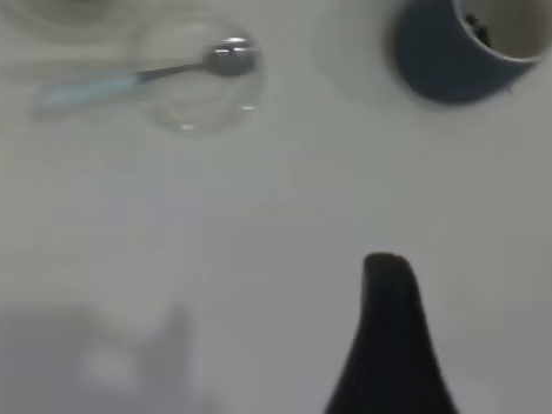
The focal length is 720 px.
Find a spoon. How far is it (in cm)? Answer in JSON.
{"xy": [232, 58], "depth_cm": 48.6}
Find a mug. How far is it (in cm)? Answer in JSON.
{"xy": [480, 22], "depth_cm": 50.9}
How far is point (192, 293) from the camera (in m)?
0.440
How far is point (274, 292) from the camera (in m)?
0.454
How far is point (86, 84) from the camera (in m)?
0.456
